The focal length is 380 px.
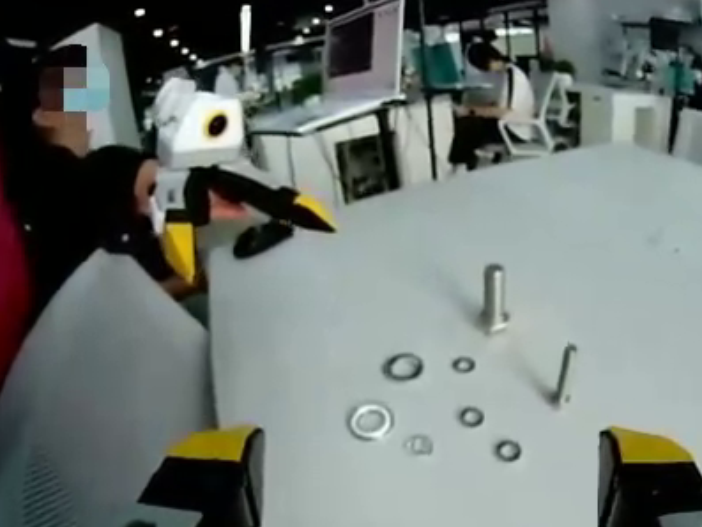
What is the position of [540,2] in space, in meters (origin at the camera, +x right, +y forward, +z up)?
(2.227, 3.470, 3.381)

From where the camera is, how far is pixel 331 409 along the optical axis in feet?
0.974

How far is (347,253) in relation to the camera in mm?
541

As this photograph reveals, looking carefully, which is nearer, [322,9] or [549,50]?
[549,50]

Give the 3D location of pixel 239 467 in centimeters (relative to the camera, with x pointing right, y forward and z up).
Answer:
(-2.7, 7.4, -4.5)

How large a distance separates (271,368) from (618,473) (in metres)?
0.336

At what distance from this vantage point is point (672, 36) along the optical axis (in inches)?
80.69

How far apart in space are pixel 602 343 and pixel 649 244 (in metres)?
0.242

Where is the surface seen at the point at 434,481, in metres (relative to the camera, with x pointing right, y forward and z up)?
(0.051, 0.219, -0.148)

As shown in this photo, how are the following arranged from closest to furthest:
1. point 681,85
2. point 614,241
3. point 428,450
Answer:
point 428,450, point 614,241, point 681,85

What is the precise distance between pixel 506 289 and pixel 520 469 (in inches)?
8.88

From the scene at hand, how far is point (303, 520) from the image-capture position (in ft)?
0.693

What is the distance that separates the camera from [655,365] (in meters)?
0.240

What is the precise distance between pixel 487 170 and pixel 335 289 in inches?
20.24

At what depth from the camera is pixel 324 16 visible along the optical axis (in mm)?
4086

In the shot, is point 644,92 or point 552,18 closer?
point 644,92

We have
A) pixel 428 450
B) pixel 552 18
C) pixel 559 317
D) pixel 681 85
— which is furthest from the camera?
pixel 552 18

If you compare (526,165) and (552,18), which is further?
(552,18)

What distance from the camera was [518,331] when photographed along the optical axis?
12.89 inches

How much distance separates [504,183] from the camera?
697 millimetres

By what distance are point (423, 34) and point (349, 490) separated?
1.986 m

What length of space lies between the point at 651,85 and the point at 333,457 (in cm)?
414.1

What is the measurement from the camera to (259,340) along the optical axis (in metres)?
0.400
